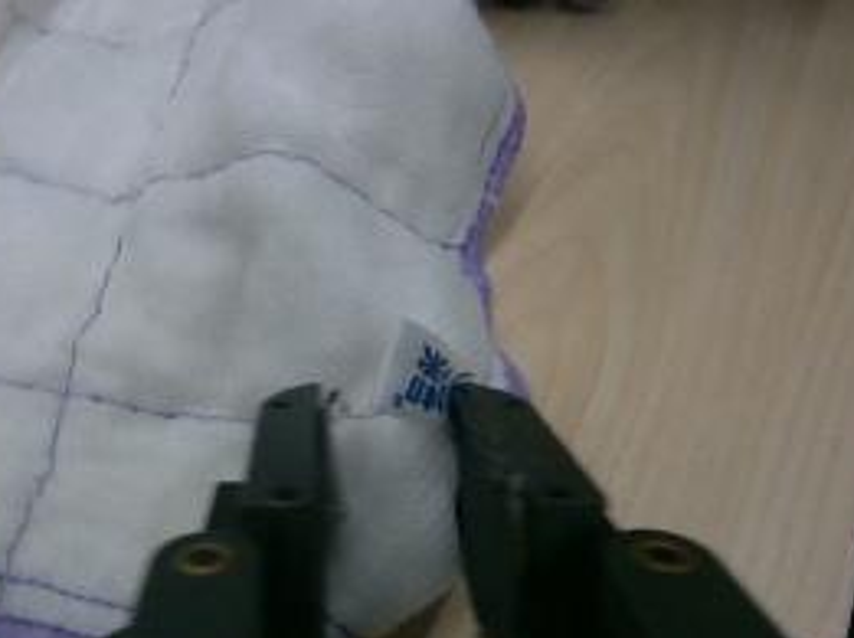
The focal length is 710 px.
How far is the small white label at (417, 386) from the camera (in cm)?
10.0
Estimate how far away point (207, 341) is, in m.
0.109
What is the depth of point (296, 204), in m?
0.115
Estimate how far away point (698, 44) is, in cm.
17.3
